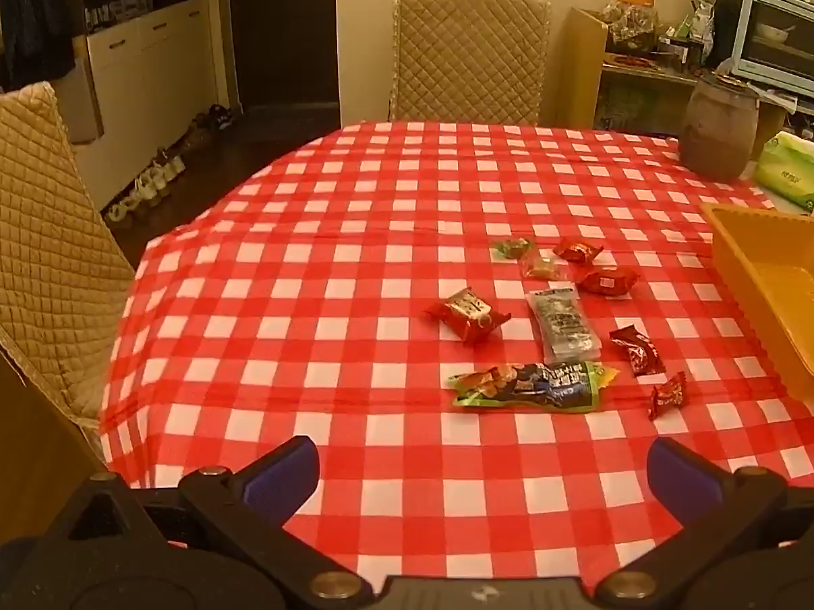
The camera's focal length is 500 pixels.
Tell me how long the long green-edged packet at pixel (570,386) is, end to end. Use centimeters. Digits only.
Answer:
11.6
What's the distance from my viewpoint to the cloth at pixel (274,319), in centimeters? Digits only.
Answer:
43.5
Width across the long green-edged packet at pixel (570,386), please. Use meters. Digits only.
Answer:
0.032
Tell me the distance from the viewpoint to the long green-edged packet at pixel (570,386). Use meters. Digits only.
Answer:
0.380
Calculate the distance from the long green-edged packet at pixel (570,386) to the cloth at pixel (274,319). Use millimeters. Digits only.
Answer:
269
